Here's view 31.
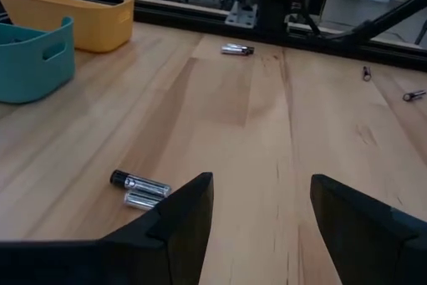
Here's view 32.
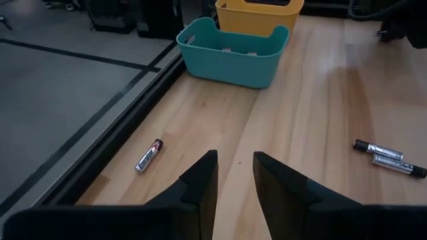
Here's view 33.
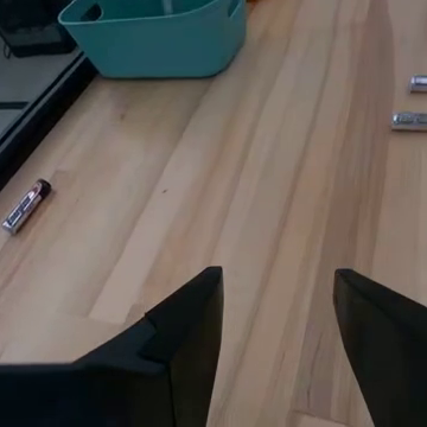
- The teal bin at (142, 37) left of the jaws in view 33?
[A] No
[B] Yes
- B
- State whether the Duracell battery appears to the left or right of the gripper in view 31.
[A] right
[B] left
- B
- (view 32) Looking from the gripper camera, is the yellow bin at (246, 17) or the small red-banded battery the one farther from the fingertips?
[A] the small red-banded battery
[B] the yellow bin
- B
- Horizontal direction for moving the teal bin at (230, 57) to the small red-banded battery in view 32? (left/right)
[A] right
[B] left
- B
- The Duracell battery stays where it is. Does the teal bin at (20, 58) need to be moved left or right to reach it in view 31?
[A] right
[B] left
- A
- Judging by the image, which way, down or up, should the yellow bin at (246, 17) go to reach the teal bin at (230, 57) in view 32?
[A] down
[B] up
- A
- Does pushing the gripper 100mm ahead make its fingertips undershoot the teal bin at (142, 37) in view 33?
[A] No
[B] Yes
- B
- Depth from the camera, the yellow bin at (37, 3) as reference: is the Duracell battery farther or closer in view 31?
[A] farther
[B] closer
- B
